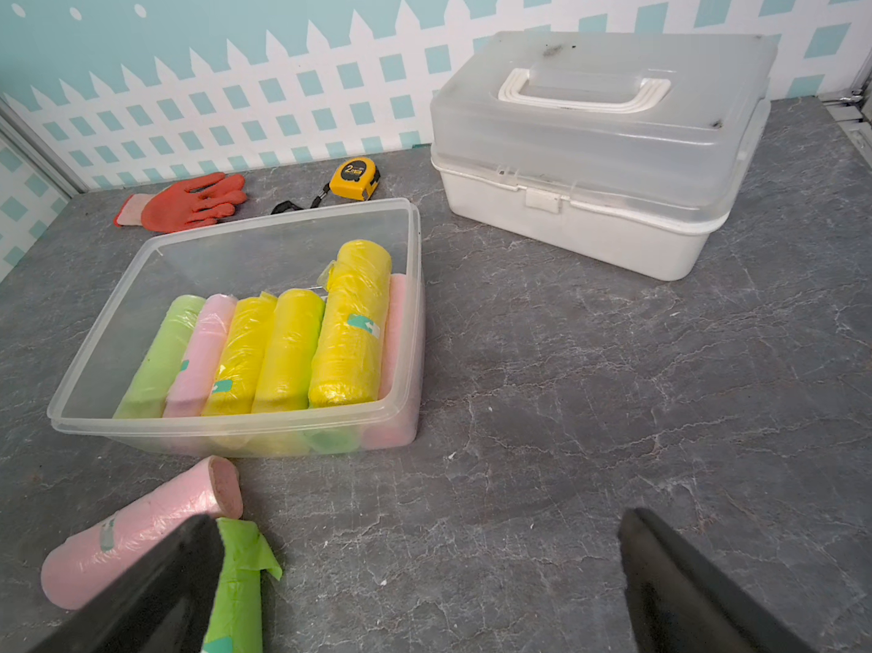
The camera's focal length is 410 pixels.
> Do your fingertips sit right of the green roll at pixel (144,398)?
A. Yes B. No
A. Yes
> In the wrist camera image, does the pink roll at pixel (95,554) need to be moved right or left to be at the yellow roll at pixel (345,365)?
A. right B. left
A. right
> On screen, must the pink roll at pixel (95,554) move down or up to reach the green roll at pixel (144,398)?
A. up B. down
A. up
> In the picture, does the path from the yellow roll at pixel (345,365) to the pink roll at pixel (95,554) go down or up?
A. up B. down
B. down
